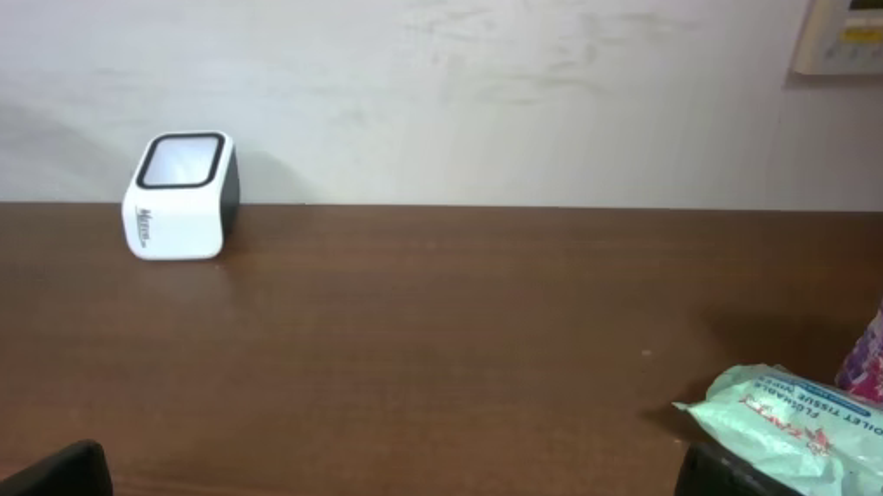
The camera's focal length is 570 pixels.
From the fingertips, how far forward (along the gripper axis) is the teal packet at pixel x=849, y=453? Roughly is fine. About 14 centimetres
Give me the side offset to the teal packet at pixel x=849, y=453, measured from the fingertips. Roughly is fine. Right by 23 centimetres
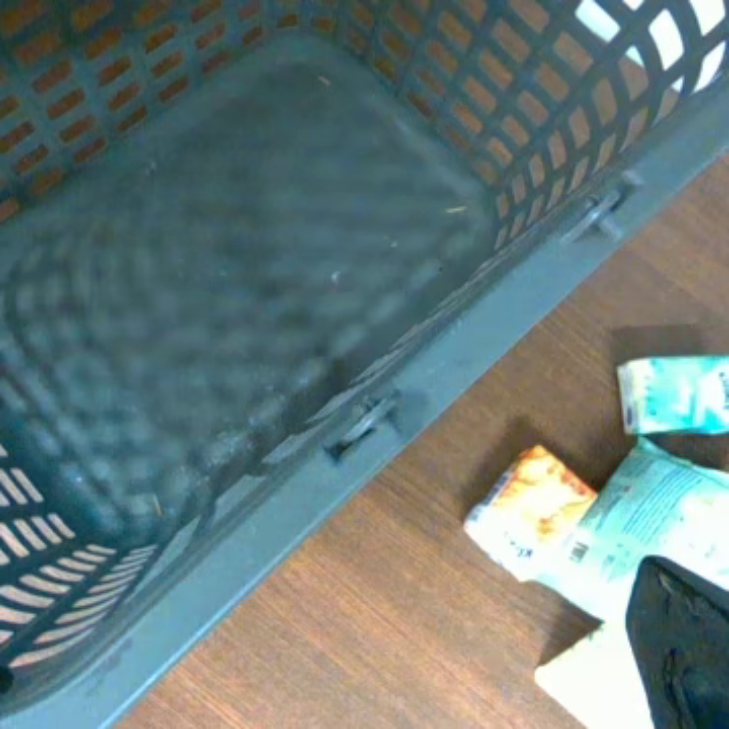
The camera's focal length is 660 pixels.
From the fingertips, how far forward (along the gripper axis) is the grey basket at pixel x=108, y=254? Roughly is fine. About 33 centimetres
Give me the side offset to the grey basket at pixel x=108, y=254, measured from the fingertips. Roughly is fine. Left by 13 centimetres
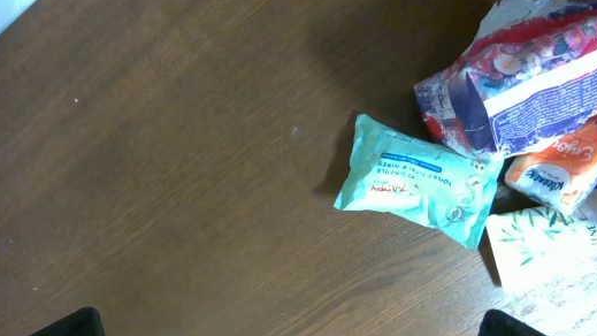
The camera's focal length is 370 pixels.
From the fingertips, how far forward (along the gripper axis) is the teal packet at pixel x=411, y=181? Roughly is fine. About 21 centimetres
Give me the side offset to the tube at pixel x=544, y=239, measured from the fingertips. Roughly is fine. Right by 20 centimetres
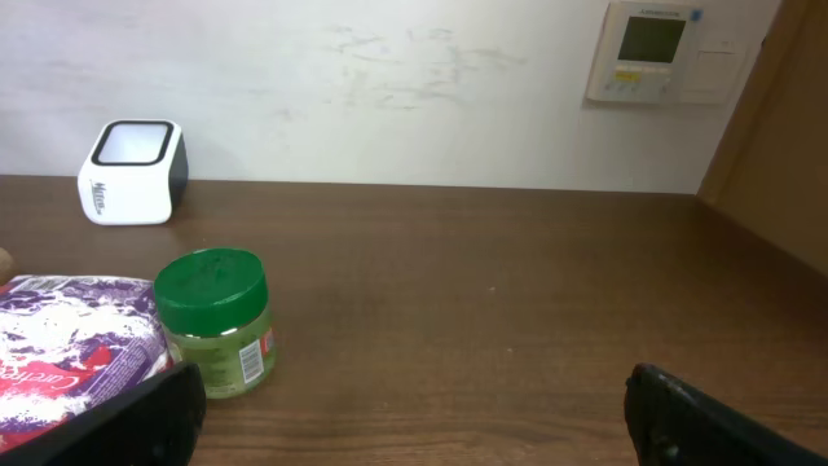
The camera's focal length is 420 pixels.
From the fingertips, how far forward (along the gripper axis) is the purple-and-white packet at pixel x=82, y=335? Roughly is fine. About 12 centimetres
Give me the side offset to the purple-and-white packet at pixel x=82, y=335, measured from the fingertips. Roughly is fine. Left by 19 centimetres
